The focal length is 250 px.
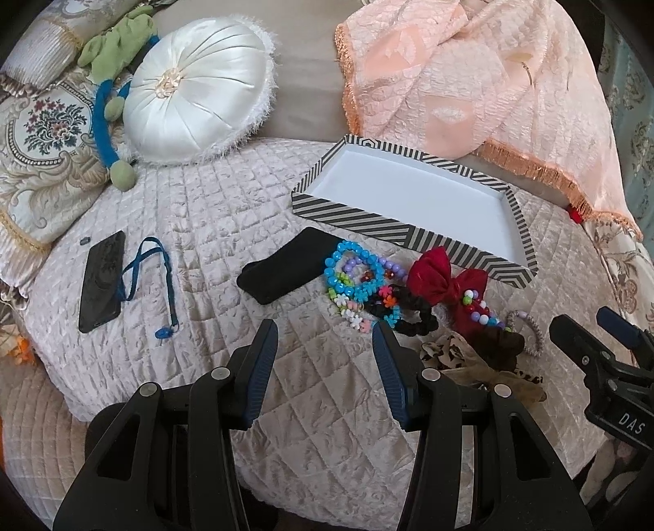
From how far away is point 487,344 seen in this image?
0.575ft

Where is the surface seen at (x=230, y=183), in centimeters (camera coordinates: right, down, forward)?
(-15.2, -13.8, 37.7)

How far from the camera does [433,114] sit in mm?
404

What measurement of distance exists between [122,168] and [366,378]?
0.558m

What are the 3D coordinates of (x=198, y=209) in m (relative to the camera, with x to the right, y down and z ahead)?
(-0.183, -0.086, 0.331)

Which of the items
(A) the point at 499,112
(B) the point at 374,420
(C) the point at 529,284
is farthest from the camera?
(A) the point at 499,112

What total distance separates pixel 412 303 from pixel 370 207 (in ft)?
0.580

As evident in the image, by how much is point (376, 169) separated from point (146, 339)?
0.417 metres

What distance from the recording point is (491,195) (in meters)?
0.386

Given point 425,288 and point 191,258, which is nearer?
point 425,288

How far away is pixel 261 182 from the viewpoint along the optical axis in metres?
0.382

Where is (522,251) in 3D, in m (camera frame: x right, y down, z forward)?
(0.282, -0.023, 0.275)

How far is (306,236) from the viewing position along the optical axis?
25.1cm

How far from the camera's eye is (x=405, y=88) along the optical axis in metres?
0.376

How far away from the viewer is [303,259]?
9.26 inches

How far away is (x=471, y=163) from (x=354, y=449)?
0.558 metres

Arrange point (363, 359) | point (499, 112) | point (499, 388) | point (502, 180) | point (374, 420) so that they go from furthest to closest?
point (502, 180), point (499, 112), point (363, 359), point (374, 420), point (499, 388)

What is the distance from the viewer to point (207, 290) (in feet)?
0.791

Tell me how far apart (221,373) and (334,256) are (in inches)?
6.90

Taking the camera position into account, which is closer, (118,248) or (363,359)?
(363,359)

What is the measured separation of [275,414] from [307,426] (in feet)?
0.088

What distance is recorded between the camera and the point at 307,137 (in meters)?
0.542

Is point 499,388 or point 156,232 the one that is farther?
point 156,232
